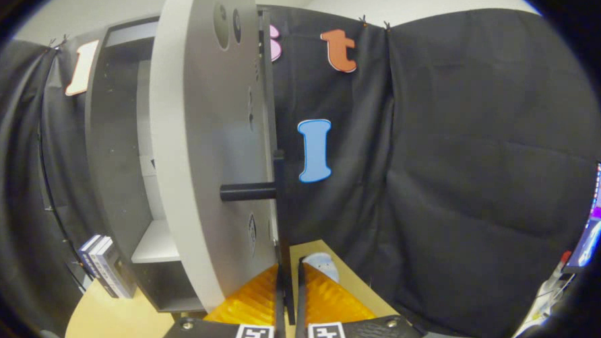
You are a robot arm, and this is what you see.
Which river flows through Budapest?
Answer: The Danube flows through Budapest.
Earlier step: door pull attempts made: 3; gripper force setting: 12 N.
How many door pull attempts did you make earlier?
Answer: 3 attempts
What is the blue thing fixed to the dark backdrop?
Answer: It is a cut-out of the letter I.
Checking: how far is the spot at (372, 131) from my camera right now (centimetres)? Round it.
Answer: 101cm.
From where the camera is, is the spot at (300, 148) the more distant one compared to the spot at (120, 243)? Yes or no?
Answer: Yes.
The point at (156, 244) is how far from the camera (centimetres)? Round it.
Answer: 42cm.
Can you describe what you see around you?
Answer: A grey cabinet stands in front of me on a light wooden surface, with open compartments on its left side. Black cloth hangs behind it with colourful cut-outs attached, and a few books stand to the left. My orange gripper fingers are visible at the bottom.
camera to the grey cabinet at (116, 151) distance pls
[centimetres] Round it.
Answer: 39cm.
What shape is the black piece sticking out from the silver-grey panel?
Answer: It is a straight, narrow bar.
